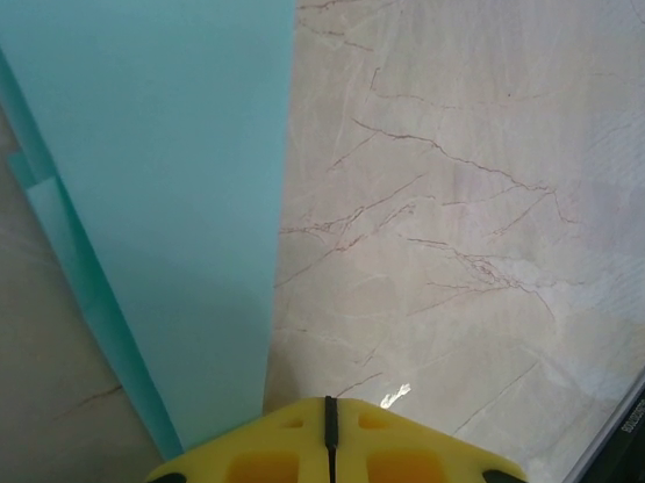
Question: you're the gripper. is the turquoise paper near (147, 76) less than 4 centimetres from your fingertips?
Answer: No

